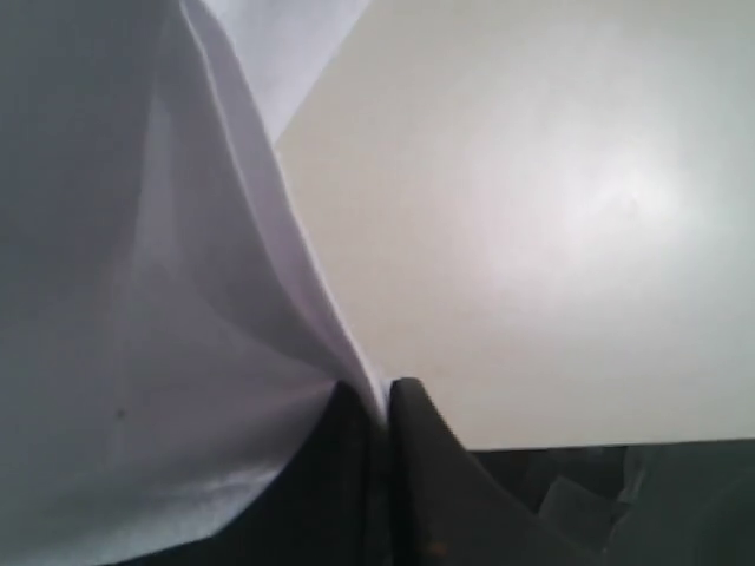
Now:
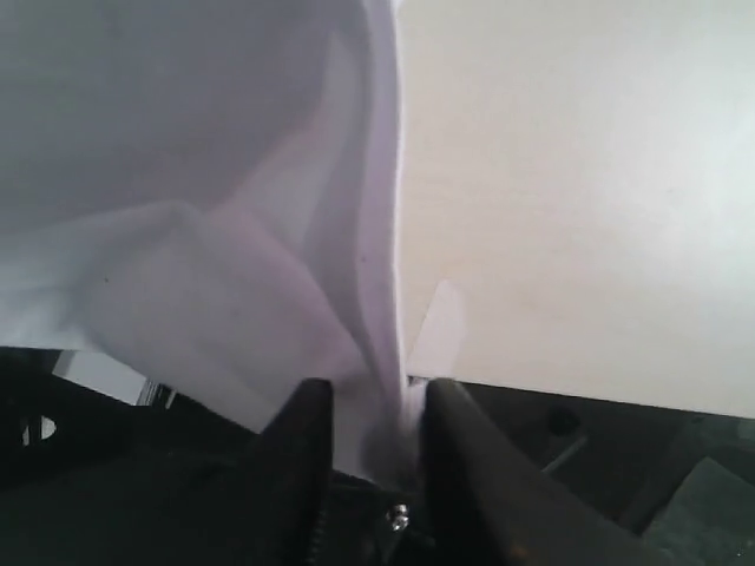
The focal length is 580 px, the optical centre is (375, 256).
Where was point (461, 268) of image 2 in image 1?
[384, 351]
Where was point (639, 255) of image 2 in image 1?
[530, 321]
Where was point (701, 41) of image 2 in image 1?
[562, 142]
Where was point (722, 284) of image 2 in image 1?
[595, 339]
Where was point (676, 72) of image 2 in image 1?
[546, 167]
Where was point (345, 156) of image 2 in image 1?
[277, 259]
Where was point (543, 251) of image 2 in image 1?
[453, 327]
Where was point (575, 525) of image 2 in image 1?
on the gripper
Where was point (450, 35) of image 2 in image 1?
[365, 145]
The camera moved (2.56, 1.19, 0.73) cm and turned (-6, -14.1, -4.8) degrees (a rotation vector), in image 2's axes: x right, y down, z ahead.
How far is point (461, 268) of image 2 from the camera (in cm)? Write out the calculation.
Same point in image 1: (384, 351)
Lens distortion: small
Corrected for the turn = (384, 351) rotated by (6, 14.1, 4.8) degrees = (524, 298)
Disparity in x = 524 - 461 = 63 px
Pixels from centre = 524 - 375 = 149 px
Depth = (focal length * move right - pixels from centre * move ahead) / disparity = (580 * 2.56 - 149 * 0.73) / 63 = (1484.8 - 108.77) / 63 = 1376.03 / 63 = 21.8 cm
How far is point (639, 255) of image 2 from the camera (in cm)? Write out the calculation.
Same point in image 1: (530, 321)
Lens distortion: small
Corrected for the turn = (530, 321) rotated by (6, 14.1, 4.8) degrees = (691, 284)
Disparity in x = 691 - 639 = 52 px
Pixels from centre = 691 - 375 = 316 px
Depth = (focal length * move right - pixels from centre * move ahead) / disparity = (580 * 2.56 - 316 * 0.73) / 52 = (1484.8 - 230.68) / 52 = 1254.12 / 52 = 24.1 cm
